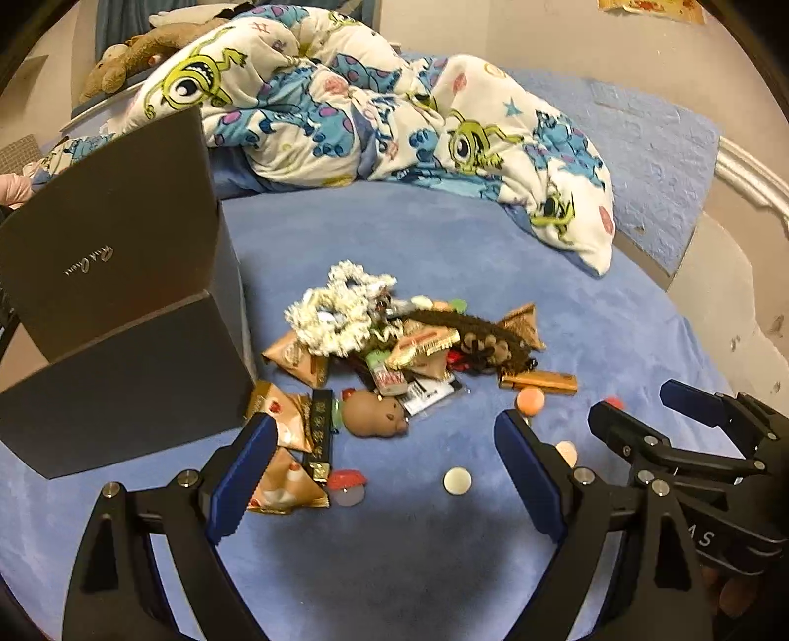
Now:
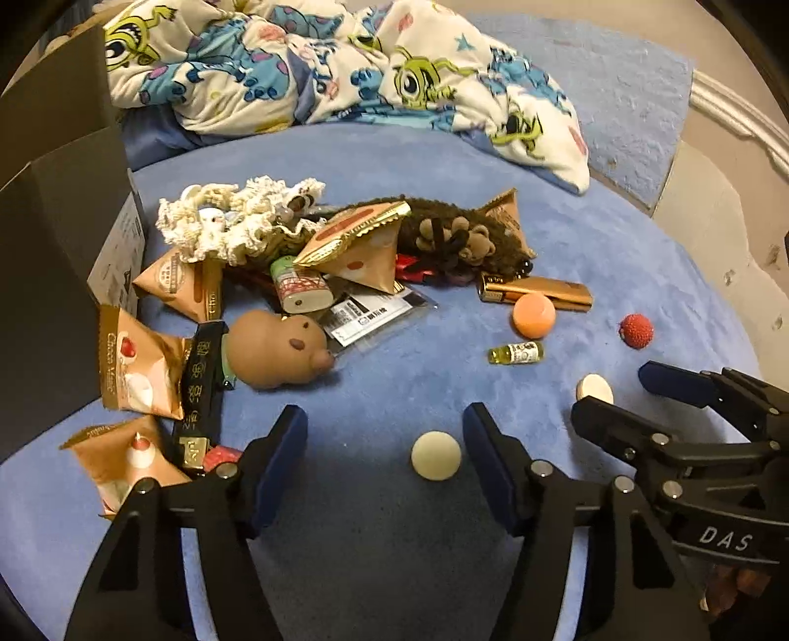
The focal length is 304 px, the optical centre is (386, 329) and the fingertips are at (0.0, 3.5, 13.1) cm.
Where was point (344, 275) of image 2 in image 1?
[414, 370]
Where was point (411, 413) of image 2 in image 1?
[446, 456]
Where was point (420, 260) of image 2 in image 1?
[463, 357]
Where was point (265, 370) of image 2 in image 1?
[369, 429]
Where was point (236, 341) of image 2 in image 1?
[352, 412]
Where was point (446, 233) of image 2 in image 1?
[480, 345]
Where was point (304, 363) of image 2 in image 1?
[393, 427]
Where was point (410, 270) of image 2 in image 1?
[455, 364]
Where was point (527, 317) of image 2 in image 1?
[525, 402]
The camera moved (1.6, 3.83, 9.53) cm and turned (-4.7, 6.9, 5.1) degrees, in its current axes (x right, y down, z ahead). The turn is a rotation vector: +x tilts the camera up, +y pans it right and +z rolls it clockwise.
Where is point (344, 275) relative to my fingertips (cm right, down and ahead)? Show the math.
Match in image 1: (414, 370)
Lens distortion: small
Corrected for the turn = (414, 370) rotated by (4.7, -6.9, -5.1) degrees = (380, 344)
Disparity in y = 344 - 275 = 69 px
Pixels from centre = 344 - 329 = 15 px
Depth = (focal length * move down - pixels from centre * move ahead) / disparity = (304 * 3.83 - 15 * 9.53) / 69 = (1164.32 - 142.95) / 69 = 1021.37 / 69 = 14.8 cm
Right of the camera = (x - centre x) * depth / focal length = (344 - 386) * 14.8 / 304 = -2.0 cm
Down from the camera = (y - centre y) * depth / focal length = (275 - 329) * 14.8 / 304 = -2.6 cm
Offset = (right, down, depth) - fingertips = (-2.0, -2.6, 14.8) - (0.0, 3.5, 13.1) = (-2.0, -6.1, 1.7) cm
Between the fingers? no
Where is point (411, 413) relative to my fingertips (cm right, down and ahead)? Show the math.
Match in image 1: (446, 456)
Lens distortion: small
Corrected for the turn = (446, 456) rotated by (4.7, -6.9, -5.1) degrees = (417, 422)
Disparity in y = 422 - 413 = 9 px, too small to triangulate
Depth ~ 12.4 cm
Right of the camera = (x - centre x) * depth / focal length = (411 - 386) * 12.4 / 304 = 1.0 cm
Down from the camera = (y - centre y) * depth / focal length = (413 - 329) * 12.4 / 304 = 3.4 cm
Offset = (right, down, depth) - fingertips = (1.0, 3.4, 12.4) - (0.0, 3.5, 13.1) = (1.0, -0.1, -0.7) cm
Between the fingers? yes
